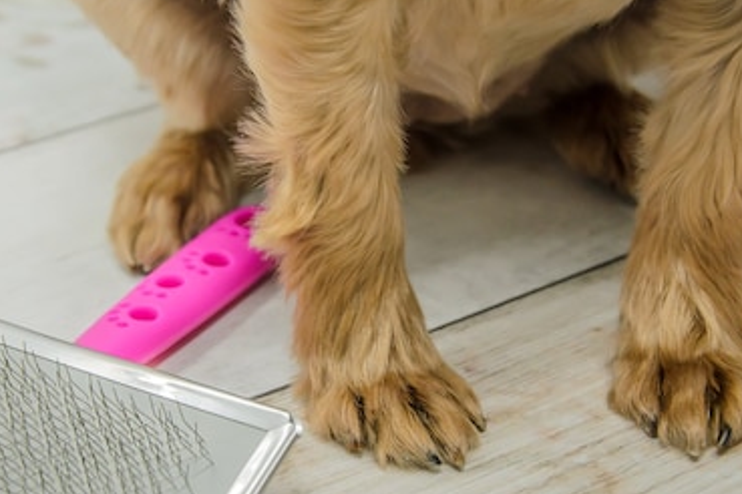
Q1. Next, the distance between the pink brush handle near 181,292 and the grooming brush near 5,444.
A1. 5.7 cm.

